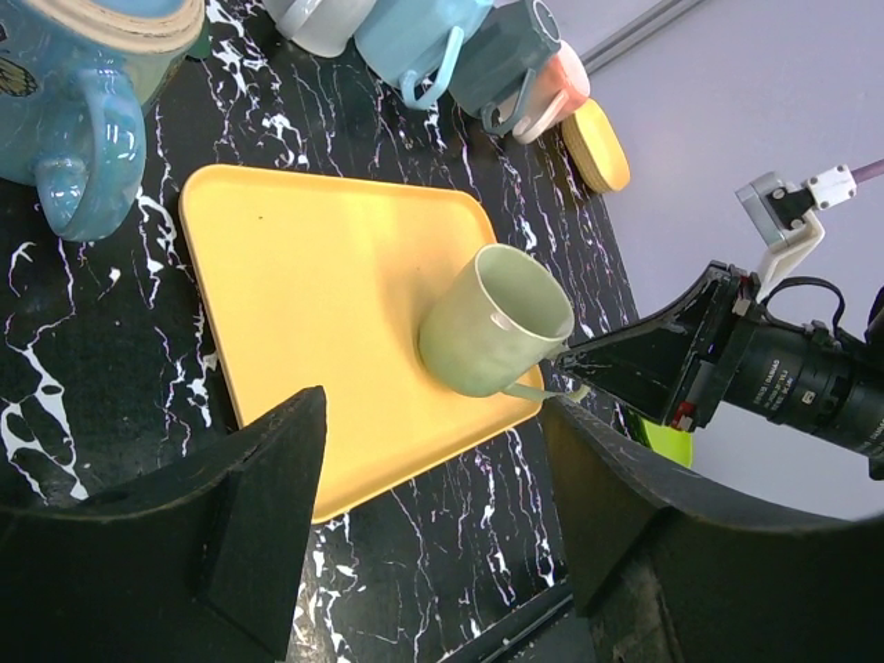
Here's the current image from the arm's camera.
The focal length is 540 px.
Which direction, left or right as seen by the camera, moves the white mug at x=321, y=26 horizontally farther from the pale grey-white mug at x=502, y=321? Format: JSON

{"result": "left"}

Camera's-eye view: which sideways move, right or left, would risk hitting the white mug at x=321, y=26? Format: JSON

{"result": "left"}

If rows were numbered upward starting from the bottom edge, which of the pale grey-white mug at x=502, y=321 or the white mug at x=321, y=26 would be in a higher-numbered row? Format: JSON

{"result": "the white mug"}

